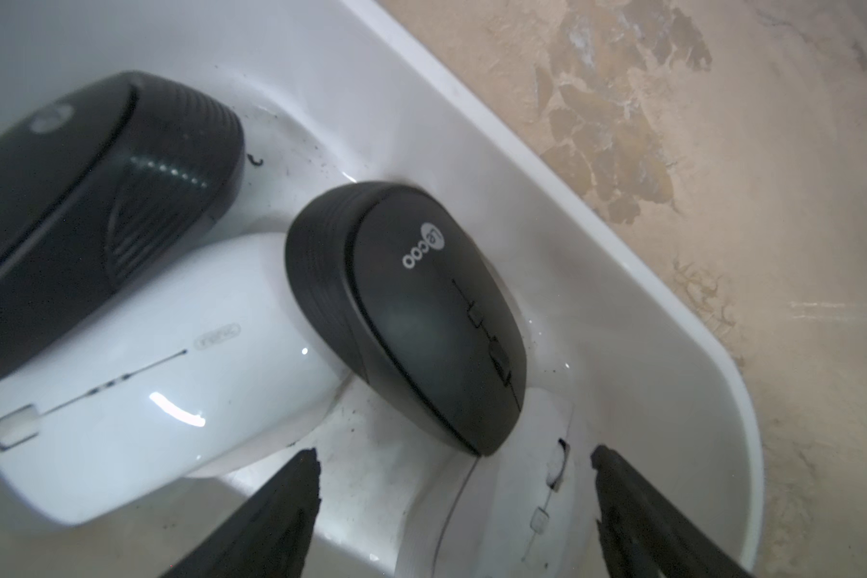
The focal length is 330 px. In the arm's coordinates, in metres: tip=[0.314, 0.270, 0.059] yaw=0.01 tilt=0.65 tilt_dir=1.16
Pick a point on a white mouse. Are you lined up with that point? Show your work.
White mouse: at (151, 380)
Going straight down, the gripper lands at: (446, 453)
Gap right in the image ≈ -0.084 m
Gap up in the image ≈ 0.026 m
Image right, in the arm's axes = (cos(yaw), sin(yaw)) = (cos(0.01), sin(0.01)) = (1.000, 0.010)
Image up, in the arm's axes = (-sin(yaw), cos(yaw)) = (-0.010, 1.000)
Move = gap right * image right + gap up * image up = -0.084 * (1.000, 0.010) + 0.026 * (-0.010, 1.000) = (-0.084, 0.025) m
Goal = tip + move = (0.314, 0.270) + (-0.084, 0.025) = (0.230, 0.295) m
Length of the move = sqrt((-0.084)^2 + 0.025^2) = 0.088 m
Lined up (within 0.02 m)? 0.088 >= 0.02, so no
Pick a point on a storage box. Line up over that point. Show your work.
Storage box: at (650, 281)
Going straight down, the gripper lands at: (446, 453)
Gap right in the image ≈ 0.051 m
Gap up in the image ≈ 0.051 m
Image right, in the arm's axes = (cos(yaw), sin(yaw)) = (cos(0.01), sin(0.01)) = (1.000, 0.010)
Image up, in the arm's axes = (-sin(yaw), cos(yaw)) = (-0.010, 1.000)
Move = gap right * image right + gap up * image up = 0.051 * (1.000, 0.010) + 0.051 * (-0.010, 1.000) = (0.050, 0.052) m
Goal = tip + move = (0.314, 0.270) + (0.050, 0.052) = (0.364, 0.322) m
Length of the move = sqrt(0.050^2 + 0.052^2) = 0.072 m
Lined up before moving (within 0.02 m)? 0.072 >= 0.02, so no
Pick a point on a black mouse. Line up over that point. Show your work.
Black mouse: at (424, 320)
Going straight down, the gripper lands at: (446, 453)
Gap right in the image ≈ -0.011 m
Gap up in the image ≈ 0.041 m
Image right, in the arm's axes = (cos(yaw), sin(yaw)) = (cos(0.01), sin(0.01)) = (1.000, 0.010)
Image up, in the arm's axes = (-sin(yaw), cos(yaw)) = (-0.010, 1.000)
Move = gap right * image right + gap up * image up = -0.011 * (1.000, 0.010) + 0.041 * (-0.010, 1.000) = (-0.011, 0.041) m
Goal = tip + move = (0.314, 0.270) + (-0.011, 0.041) = (0.303, 0.311) m
Length of the move = sqrt((-0.011)^2 + 0.041^2) = 0.042 m
Lined up before moving (within 0.02 m)? 0.042 >= 0.02, so no
